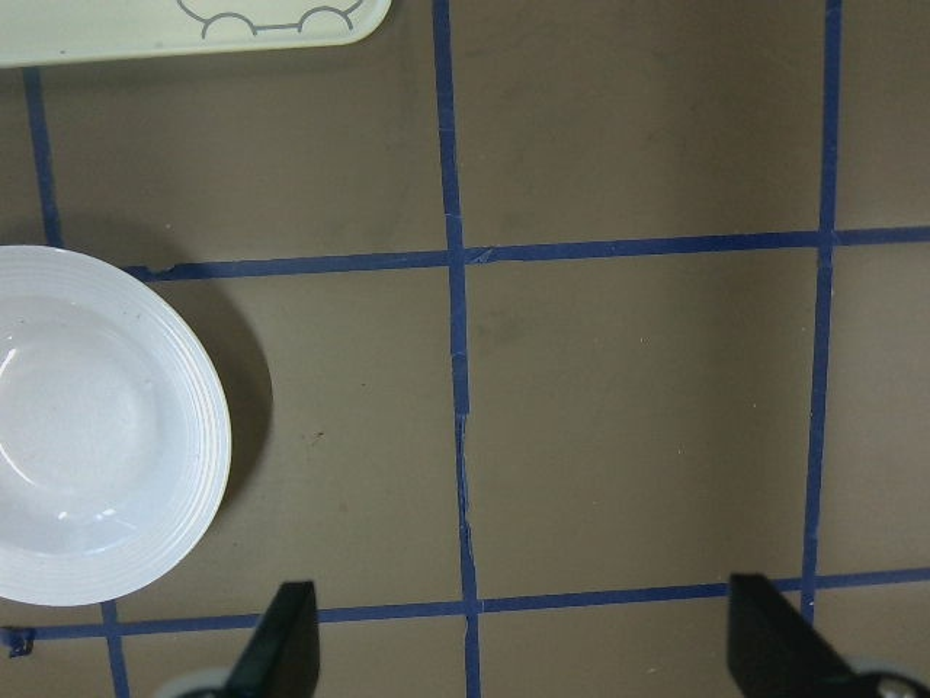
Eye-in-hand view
Query: Distance from the jaw tips to the plate at (118, 439) along the approach axis, in centimeters? Digits only.
Result: 26.8
Query: In the left-right direction, how far is the plate at (118, 439) from the fingers, in centimeters? Digits only. Positive means right.
Result: -23.6
